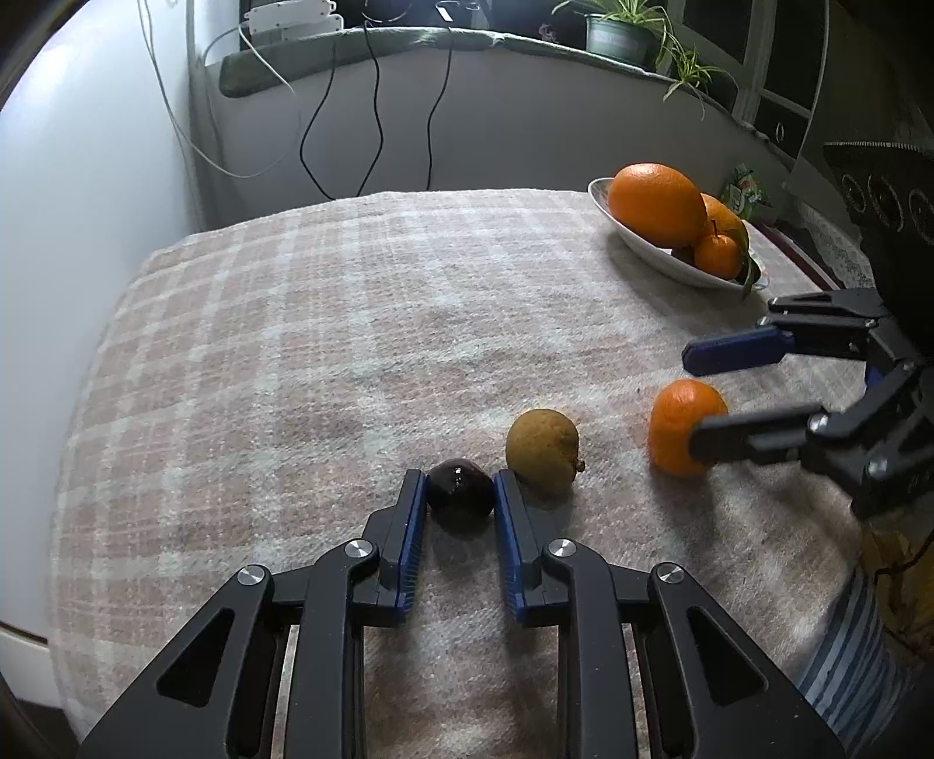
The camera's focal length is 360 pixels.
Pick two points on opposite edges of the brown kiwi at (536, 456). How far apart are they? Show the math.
Actual span ≈ 2.6 cm
Endpoints: (506, 462), (579, 448)
Span in the image = √((579 − 506)² + (462 − 448)²) = 74 px
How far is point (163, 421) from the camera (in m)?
0.13
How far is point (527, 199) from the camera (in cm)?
30.2
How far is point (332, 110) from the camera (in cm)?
38.1
